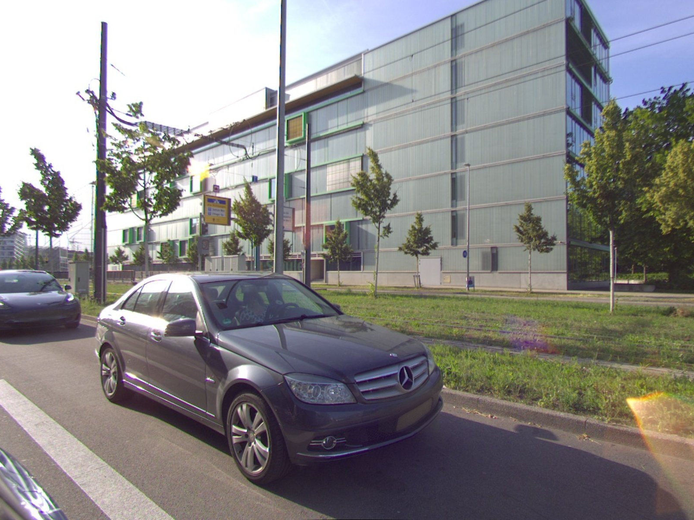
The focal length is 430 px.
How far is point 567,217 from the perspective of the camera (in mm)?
34914

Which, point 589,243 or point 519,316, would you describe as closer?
point 519,316

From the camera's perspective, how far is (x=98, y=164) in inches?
518

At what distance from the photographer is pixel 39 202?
63.3ft

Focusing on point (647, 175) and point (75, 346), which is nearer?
point (75, 346)

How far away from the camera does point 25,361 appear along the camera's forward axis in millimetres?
7224

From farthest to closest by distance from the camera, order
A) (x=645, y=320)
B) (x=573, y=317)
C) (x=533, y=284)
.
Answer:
(x=533, y=284)
(x=573, y=317)
(x=645, y=320)

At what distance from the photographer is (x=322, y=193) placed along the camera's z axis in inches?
2124

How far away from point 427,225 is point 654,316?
31309mm

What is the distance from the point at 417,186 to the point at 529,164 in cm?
1142

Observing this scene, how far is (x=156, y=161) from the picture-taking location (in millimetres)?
13350

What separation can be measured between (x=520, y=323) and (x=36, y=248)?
67348 mm

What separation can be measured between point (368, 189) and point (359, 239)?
29.9 metres

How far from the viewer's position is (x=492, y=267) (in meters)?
38.8

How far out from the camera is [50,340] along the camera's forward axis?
9.22 m

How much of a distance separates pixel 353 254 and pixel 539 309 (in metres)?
30.1

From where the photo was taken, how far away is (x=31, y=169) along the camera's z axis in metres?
19.5

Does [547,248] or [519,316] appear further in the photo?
[547,248]

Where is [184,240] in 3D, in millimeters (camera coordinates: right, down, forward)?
(-28834, -3306, 77789)

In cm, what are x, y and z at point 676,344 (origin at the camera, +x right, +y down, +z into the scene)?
(629, 156, 808)

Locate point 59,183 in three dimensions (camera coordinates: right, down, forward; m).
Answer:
(-12.80, -3.30, 19.67)

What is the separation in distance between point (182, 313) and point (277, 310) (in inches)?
39.9

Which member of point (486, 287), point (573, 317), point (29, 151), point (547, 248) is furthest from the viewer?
point (486, 287)
